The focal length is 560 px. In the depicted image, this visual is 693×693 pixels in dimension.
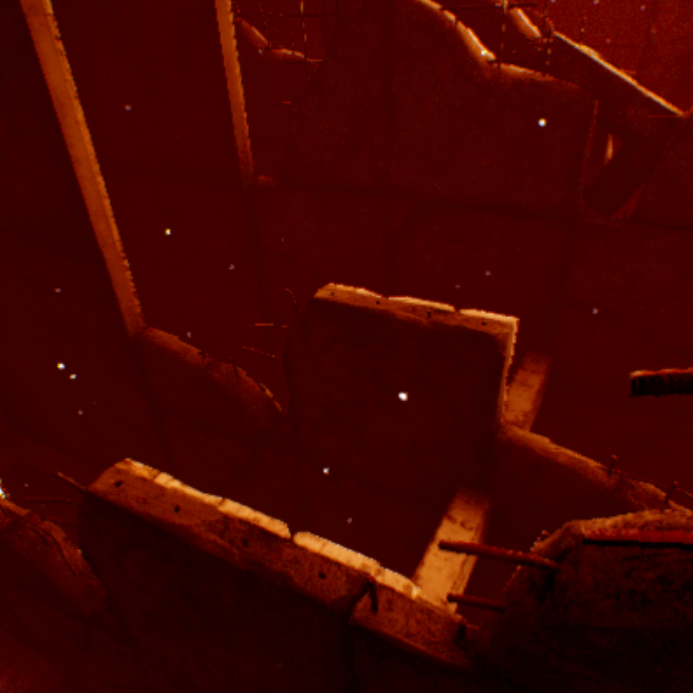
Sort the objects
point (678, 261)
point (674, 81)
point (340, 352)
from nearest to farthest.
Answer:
point (340, 352)
point (678, 261)
point (674, 81)

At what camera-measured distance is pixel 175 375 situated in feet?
25.2

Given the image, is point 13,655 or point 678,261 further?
point 13,655

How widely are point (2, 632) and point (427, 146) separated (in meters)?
9.12

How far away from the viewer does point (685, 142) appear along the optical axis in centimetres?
633

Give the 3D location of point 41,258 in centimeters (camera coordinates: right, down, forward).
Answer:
(-430, -121, 783)

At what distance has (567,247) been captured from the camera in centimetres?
745

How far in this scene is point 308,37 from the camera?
1389 centimetres

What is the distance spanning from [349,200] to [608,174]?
347 cm

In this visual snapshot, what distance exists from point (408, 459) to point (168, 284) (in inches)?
281

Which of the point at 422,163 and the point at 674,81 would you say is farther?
the point at 674,81

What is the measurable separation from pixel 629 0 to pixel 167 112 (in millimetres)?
10669

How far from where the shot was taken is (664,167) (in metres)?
6.51

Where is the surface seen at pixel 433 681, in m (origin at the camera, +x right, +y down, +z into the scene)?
(0.43, 1.68, 2.70)

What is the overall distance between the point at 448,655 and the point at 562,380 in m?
6.39

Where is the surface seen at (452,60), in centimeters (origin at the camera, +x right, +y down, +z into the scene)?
(125, -340, 703)

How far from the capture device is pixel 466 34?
23.0 feet

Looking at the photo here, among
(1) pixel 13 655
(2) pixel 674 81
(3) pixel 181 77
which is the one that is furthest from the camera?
(2) pixel 674 81

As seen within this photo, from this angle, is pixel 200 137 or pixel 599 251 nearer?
pixel 599 251

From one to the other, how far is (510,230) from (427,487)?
3621mm

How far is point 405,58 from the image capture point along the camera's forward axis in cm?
727

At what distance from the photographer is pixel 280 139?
12.0 m

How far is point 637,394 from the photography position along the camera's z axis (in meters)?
0.81
